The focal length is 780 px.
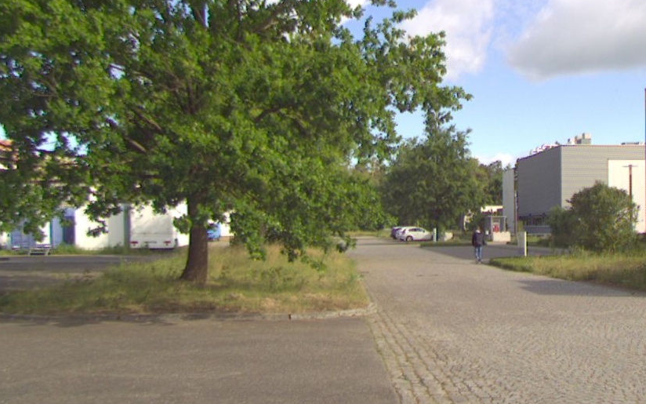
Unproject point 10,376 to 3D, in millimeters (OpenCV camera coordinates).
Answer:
(-3115, 1696, 8119)

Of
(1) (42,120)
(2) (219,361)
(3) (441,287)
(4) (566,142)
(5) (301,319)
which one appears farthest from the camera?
(4) (566,142)

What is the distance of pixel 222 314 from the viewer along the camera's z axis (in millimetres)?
13605

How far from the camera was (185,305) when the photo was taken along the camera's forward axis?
1404cm

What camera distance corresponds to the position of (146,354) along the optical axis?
9421mm

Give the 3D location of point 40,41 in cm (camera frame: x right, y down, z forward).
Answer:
(-400, -220, 1168)

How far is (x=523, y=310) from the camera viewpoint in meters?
13.5

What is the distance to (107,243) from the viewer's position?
1964 inches

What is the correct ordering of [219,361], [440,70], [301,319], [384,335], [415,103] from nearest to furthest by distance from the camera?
[219,361], [384,335], [301,319], [415,103], [440,70]

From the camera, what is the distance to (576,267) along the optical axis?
856 inches

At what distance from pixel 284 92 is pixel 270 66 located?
81 cm

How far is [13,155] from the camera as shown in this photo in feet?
53.2

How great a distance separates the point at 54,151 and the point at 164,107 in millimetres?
2750

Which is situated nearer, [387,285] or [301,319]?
[301,319]

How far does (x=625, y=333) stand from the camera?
1040 centimetres

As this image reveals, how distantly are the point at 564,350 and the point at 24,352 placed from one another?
6.57m

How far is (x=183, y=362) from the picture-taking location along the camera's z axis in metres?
8.77

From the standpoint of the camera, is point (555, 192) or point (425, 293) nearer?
point (425, 293)

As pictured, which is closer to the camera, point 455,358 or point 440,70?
point 455,358

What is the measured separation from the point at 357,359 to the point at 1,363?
3950 mm

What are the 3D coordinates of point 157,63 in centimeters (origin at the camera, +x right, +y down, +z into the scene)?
(-259, -210, 1274)

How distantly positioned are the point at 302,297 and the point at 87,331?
415 cm

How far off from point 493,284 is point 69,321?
34.7 ft
